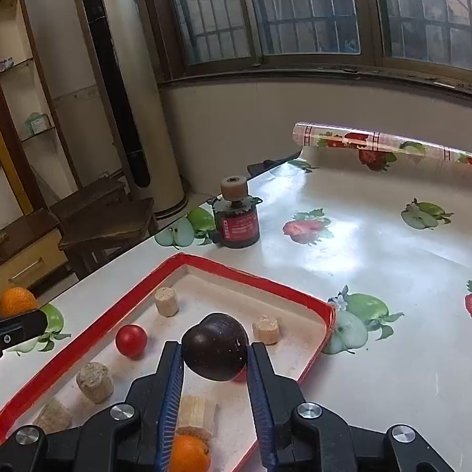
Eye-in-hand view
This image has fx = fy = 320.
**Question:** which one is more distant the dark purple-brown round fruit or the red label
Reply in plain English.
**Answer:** The red label.

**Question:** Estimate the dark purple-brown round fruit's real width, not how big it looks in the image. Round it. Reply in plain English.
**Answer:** Close to 3 cm.

